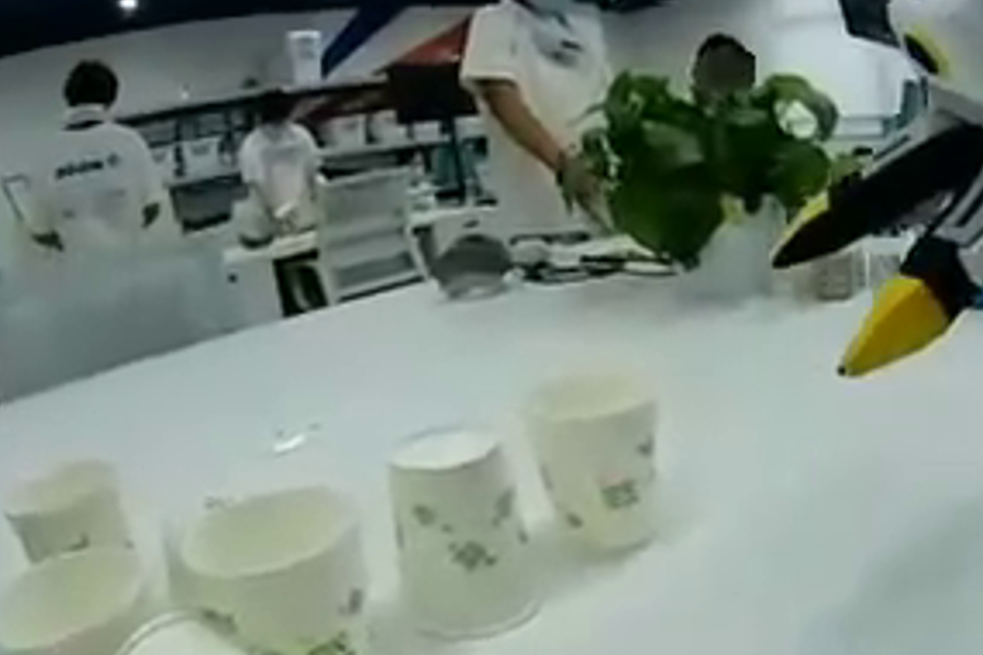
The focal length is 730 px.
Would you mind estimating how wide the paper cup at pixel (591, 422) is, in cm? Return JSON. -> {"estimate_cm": 5.8}
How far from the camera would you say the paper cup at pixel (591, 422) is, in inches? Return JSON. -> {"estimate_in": 13.8}
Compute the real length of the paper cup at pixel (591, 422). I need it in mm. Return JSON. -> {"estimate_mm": 94}
